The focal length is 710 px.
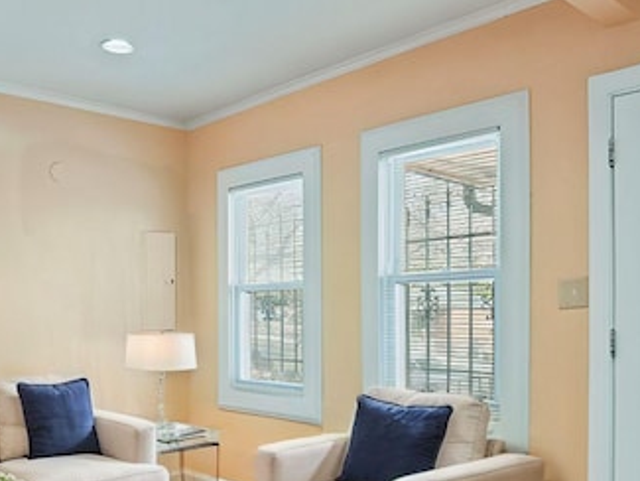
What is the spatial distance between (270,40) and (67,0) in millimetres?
998

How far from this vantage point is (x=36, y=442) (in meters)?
3.60

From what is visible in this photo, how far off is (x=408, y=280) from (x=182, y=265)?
1.96 meters

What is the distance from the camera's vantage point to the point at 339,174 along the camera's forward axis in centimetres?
403

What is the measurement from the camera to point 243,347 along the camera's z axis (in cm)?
468

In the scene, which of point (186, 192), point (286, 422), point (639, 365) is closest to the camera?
point (639, 365)

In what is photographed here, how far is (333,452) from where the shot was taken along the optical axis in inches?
128

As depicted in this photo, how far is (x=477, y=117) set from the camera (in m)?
3.40

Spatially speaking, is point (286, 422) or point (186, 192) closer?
point (286, 422)

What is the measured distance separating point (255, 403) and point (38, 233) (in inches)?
67.2

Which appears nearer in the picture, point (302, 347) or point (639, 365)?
point (639, 365)

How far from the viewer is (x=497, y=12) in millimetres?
3362

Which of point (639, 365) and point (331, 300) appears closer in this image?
point (639, 365)

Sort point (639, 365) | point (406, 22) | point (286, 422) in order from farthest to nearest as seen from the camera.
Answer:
point (286, 422)
point (406, 22)
point (639, 365)

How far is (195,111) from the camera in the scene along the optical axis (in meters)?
4.93

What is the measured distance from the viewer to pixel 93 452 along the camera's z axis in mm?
3759

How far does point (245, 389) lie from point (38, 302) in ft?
4.60

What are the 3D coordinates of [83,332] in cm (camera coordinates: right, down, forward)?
(-153, 59, 445)

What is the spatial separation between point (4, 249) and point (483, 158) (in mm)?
2775

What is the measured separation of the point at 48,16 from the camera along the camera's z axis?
3.38m

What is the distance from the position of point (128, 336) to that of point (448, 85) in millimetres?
2400

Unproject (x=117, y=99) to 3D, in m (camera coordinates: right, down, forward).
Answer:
(-1.31, -0.89, 4.63)

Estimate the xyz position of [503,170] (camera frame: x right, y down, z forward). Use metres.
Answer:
(0.82, -0.30, 3.29)
